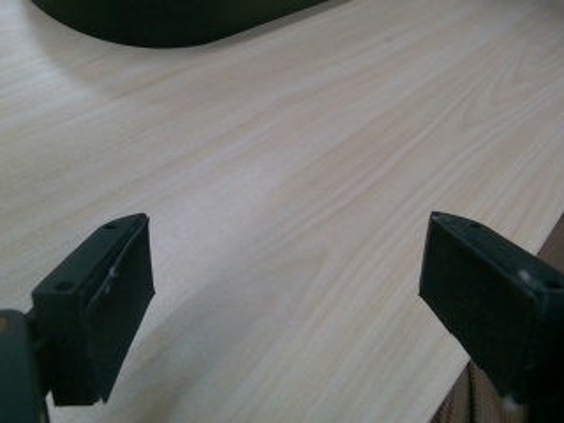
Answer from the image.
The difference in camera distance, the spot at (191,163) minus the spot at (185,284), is 29 mm.
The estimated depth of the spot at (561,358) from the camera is 69 mm.
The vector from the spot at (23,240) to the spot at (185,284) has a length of 62 mm.
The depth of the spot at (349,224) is 178 mm.
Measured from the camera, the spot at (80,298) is 62 mm away.
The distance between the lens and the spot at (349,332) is 151 mm.
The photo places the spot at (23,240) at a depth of 133 mm.
